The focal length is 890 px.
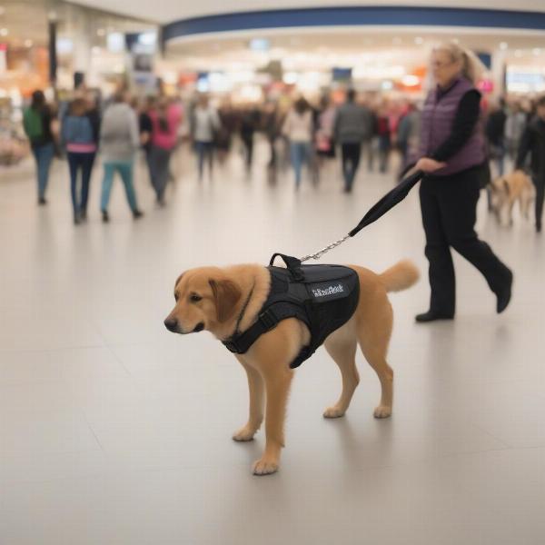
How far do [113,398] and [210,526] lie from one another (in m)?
1.48

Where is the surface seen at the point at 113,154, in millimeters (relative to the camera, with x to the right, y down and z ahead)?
(-2005, -1488, 11211)

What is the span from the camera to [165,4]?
3062cm

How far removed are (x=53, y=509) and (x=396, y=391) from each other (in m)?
1.98

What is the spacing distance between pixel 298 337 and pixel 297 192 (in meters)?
11.7

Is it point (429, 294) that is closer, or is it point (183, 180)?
point (429, 294)

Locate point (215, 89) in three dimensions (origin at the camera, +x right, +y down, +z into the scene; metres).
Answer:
(-2.99, -9.64, 46.69)

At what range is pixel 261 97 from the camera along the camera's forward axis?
39750mm

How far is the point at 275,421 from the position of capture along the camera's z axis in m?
3.41

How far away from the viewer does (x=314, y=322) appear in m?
3.50

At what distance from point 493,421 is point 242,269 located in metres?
1.46

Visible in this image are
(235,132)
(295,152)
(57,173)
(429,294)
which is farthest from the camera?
(235,132)

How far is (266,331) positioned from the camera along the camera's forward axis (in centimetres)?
331

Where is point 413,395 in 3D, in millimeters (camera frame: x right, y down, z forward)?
(707, 616, 4434)

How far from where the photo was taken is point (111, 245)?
29.9 feet

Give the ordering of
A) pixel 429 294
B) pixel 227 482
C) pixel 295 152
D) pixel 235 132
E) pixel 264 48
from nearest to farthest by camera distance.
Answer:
1. pixel 227 482
2. pixel 429 294
3. pixel 295 152
4. pixel 235 132
5. pixel 264 48

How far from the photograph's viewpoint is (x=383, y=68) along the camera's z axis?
43.8 metres

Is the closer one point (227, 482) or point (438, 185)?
point (227, 482)

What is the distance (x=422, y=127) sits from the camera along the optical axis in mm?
5832

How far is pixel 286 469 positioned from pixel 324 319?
24.1 inches

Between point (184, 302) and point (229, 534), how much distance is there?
0.83m

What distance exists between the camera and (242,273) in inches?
134

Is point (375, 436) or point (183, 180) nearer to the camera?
point (375, 436)
